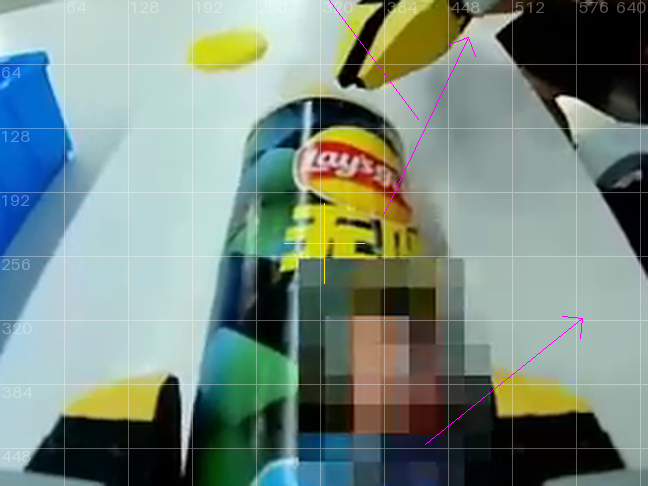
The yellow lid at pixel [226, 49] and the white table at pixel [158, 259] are 247 mm apart.
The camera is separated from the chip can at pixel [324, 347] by 94 mm.
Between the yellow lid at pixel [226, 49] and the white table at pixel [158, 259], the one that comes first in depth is the white table.
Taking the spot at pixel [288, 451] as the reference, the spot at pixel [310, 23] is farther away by 345 mm.
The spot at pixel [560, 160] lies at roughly 240 mm from the camera.
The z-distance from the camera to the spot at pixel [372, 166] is 151 mm.
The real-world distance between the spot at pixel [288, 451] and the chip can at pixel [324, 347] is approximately 23 mm.
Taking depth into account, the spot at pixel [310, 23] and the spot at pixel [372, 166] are 335 mm apart.
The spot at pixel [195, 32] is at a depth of 434 mm.
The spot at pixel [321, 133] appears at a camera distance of 157 mm.
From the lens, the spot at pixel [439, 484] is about 76 mm away.
